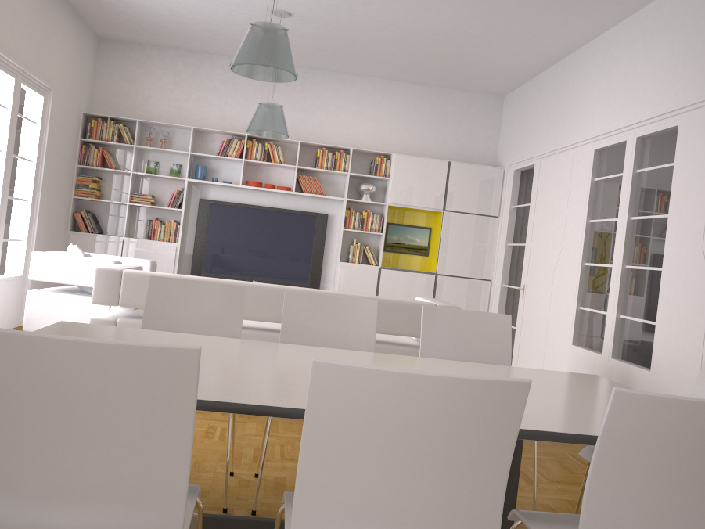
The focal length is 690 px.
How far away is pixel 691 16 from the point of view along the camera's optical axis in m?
5.12

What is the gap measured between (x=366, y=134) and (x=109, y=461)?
8.07 m

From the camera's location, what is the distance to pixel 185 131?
8.84 meters

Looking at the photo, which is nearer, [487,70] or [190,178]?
[487,70]

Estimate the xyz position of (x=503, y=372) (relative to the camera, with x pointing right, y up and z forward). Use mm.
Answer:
(637, -457, 2942)

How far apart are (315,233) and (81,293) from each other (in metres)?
3.41

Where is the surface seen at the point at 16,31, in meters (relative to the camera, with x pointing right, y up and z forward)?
(-3.02, 2.09, 6.16)

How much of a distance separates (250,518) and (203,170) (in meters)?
6.74

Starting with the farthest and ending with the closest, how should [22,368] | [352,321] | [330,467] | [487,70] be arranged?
[487,70] > [352,321] > [330,467] > [22,368]

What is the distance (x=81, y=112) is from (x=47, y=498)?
7.83 metres

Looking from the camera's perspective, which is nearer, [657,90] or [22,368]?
[22,368]

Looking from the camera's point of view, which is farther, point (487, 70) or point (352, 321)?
point (487, 70)

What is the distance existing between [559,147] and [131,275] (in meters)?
4.60

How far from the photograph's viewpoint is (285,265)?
29.4ft

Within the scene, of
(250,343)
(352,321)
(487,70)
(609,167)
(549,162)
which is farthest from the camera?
(487,70)

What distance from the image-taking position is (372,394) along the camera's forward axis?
144 centimetres

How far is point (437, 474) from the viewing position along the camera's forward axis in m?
1.52

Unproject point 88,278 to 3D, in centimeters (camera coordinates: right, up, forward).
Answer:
(-233, -12, 610)

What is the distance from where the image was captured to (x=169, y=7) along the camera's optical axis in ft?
23.8

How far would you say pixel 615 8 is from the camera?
593 centimetres

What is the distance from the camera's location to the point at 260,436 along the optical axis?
4.16 meters

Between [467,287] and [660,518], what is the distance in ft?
24.5

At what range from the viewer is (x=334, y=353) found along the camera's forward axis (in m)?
2.93
